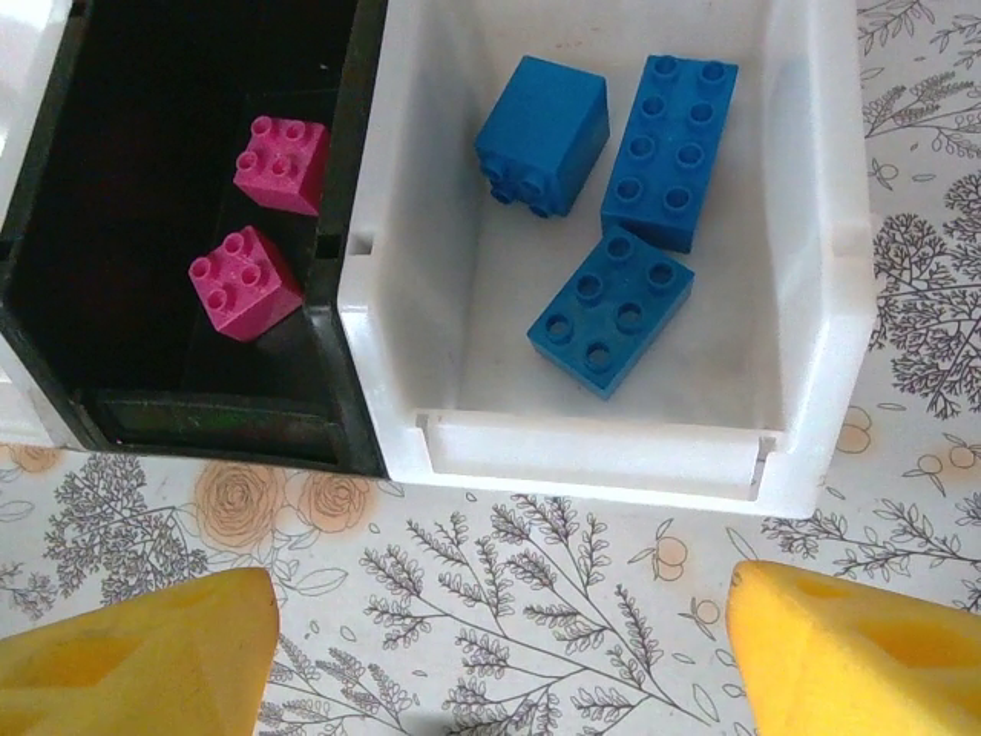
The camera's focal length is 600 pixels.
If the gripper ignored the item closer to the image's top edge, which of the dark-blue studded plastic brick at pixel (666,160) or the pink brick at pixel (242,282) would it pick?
the pink brick

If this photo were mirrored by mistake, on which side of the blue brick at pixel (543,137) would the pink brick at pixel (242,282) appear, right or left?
right

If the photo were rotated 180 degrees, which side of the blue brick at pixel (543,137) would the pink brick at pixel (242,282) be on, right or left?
right

